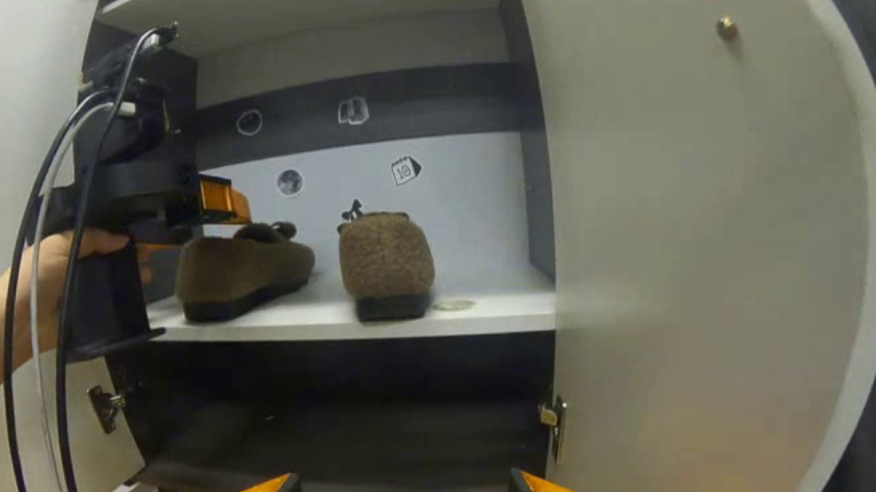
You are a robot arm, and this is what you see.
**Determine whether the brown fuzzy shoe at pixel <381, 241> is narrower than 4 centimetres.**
No.

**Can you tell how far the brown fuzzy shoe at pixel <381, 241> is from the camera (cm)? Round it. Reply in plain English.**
Seen from the camera, the brown fuzzy shoe at pixel <381, 241> lies at a depth of 32 centimetres.

